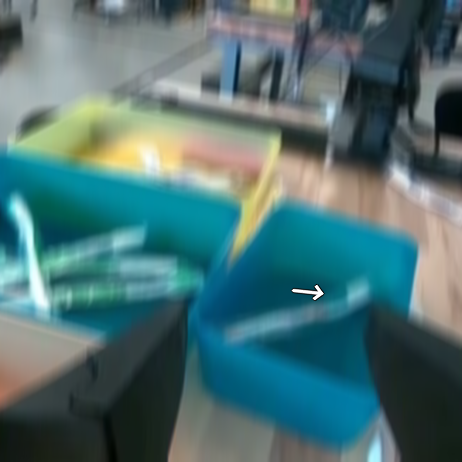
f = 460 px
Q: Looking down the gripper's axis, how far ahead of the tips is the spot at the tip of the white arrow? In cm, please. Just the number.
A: 28.0
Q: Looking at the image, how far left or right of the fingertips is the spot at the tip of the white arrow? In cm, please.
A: right 6.6
